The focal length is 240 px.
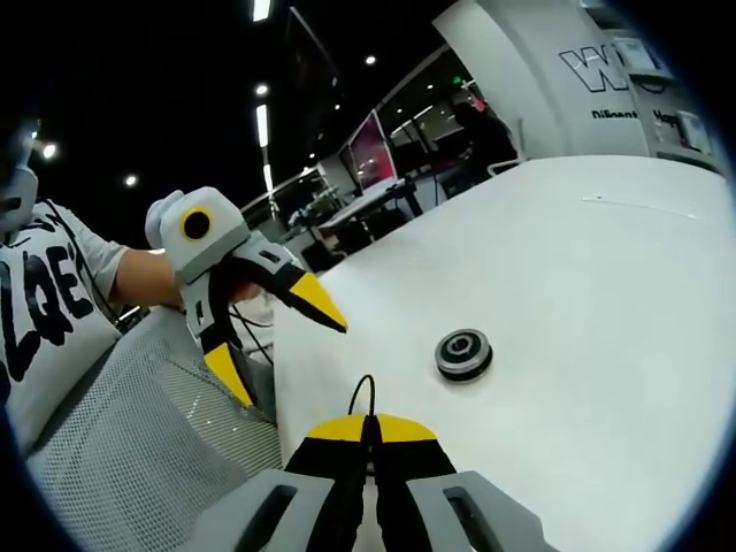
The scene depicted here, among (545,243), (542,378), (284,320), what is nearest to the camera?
(542,378)

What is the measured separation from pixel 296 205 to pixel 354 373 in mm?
3703

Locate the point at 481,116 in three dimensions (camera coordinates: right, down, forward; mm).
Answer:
(958, -1529, 1522)

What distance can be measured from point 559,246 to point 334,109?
13.099 ft

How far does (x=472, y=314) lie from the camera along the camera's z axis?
21.7 cm

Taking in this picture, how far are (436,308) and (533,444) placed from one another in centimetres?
17.6

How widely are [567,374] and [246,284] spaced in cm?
28.0

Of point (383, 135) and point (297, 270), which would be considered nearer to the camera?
point (297, 270)

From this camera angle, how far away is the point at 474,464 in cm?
10.3

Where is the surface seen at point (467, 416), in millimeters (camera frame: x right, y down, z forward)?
(62, 79, 133)

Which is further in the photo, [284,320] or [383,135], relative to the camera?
[383,135]

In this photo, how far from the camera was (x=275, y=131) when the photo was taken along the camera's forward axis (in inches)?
109.90

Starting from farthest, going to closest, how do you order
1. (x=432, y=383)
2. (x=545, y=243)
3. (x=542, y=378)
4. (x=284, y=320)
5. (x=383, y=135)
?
1. (x=383, y=135)
2. (x=284, y=320)
3. (x=545, y=243)
4. (x=432, y=383)
5. (x=542, y=378)

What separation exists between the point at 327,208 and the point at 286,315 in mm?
3558

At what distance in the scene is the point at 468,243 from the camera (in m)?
0.358

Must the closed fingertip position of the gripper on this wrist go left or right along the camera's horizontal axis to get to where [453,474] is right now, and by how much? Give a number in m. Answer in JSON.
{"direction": "right", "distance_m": 0.020}

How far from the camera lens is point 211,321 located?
0.146 m

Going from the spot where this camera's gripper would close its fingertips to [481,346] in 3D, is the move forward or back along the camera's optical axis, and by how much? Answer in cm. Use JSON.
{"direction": "forward", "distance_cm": 3.1}

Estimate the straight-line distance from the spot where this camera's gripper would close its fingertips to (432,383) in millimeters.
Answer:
65

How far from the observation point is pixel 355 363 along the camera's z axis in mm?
238

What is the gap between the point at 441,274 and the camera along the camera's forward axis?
31.6cm

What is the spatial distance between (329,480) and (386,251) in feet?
1.619

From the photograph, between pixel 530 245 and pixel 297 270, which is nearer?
pixel 297 270

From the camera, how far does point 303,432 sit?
7.23 inches

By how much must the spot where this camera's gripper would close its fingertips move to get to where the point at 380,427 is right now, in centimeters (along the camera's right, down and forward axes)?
(0.0, -0.7, -3.6)

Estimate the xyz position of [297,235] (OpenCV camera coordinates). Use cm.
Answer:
(-108.0, -86.4, 340.8)

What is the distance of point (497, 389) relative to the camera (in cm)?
13.9
